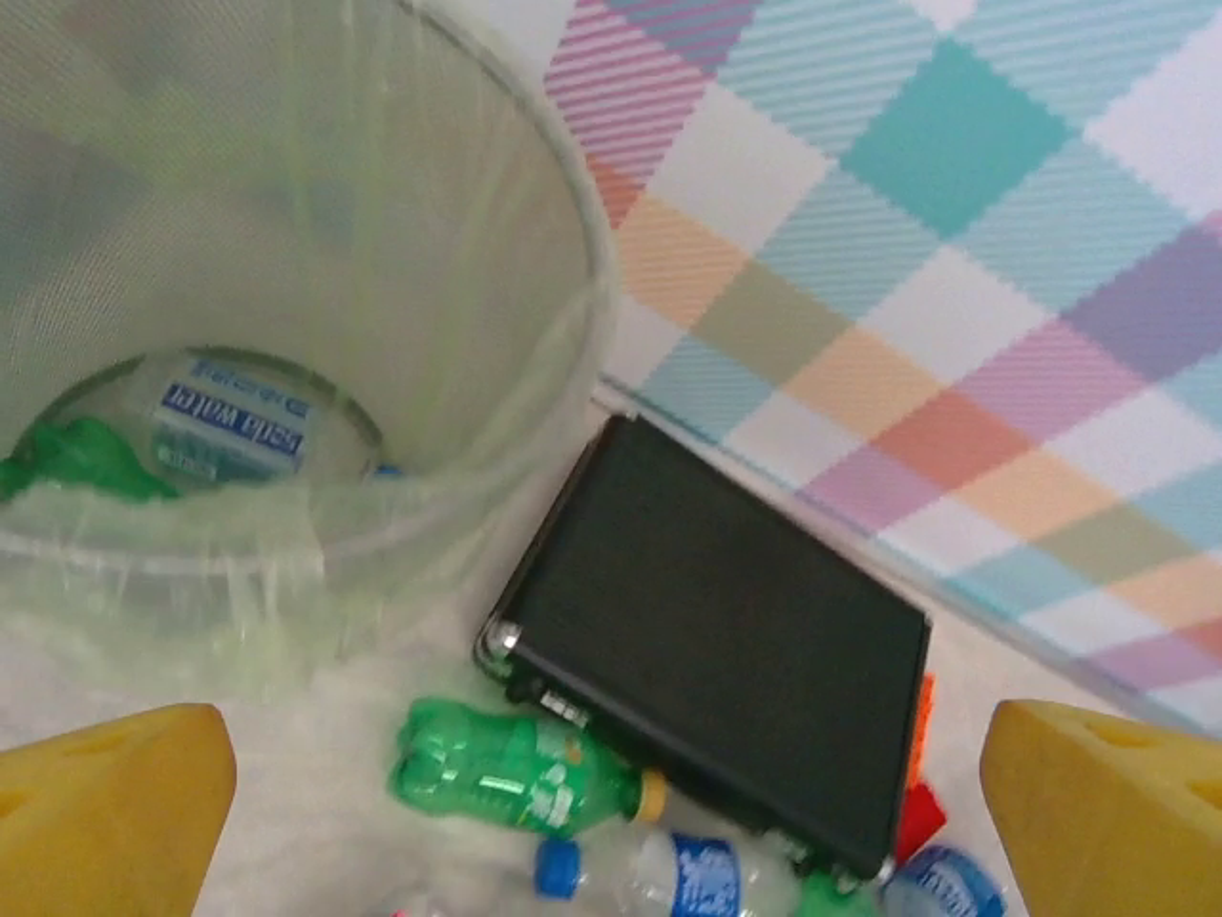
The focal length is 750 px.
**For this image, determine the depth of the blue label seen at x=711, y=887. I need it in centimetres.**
About 42.3 centimetres from the camera.

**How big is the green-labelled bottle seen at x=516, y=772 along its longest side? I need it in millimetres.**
Roughly 160 millimetres at its longest.

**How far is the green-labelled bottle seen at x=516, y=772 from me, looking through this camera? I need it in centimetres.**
About 40.7 centimetres.

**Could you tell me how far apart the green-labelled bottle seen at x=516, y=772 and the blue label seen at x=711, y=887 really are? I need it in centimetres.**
Around 13.2 centimetres.

